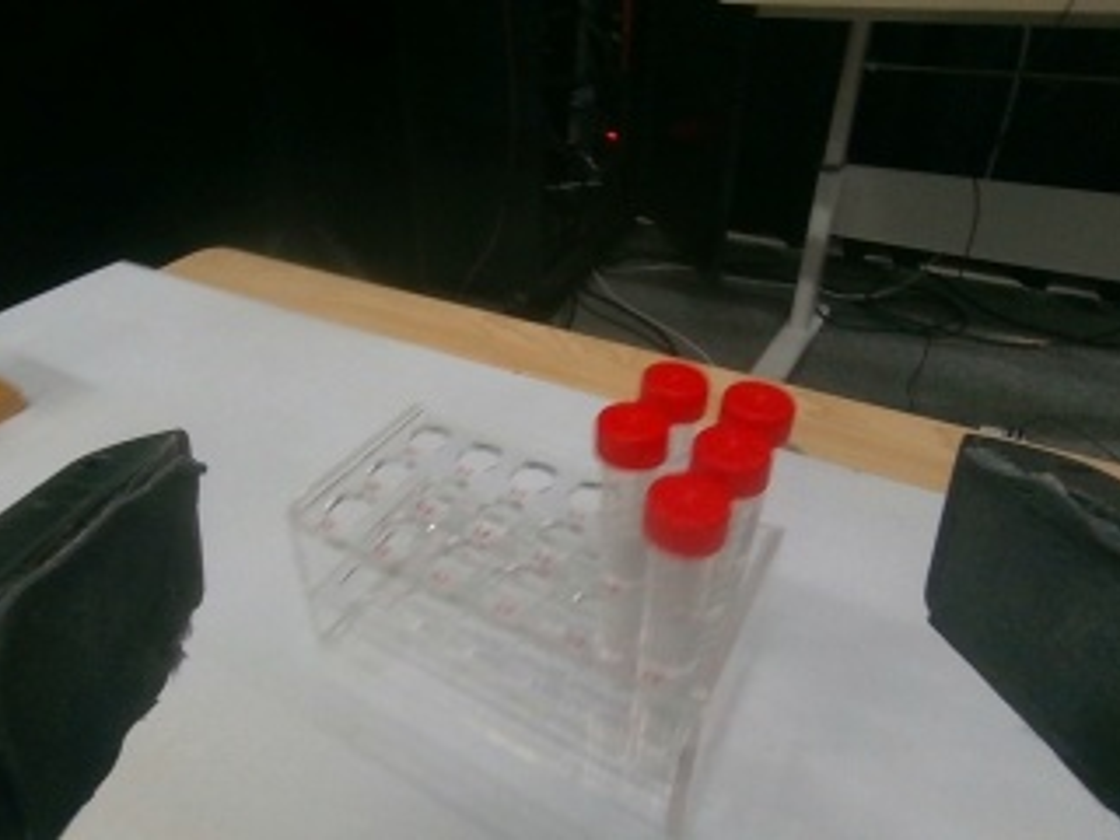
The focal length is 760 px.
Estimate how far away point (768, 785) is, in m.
0.253
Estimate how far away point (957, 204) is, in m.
1.474
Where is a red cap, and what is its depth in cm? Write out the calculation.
Position in the image: (691, 509)
Endpoints: (645, 516), (729, 516)
Size in the image = 729 - 645 = 84 px
Physical size ≈ 2.0 cm
Depth = focal length × physical size / size in the image = 760 × 2.0 / 84 = 18.1 cm
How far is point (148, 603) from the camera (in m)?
0.080
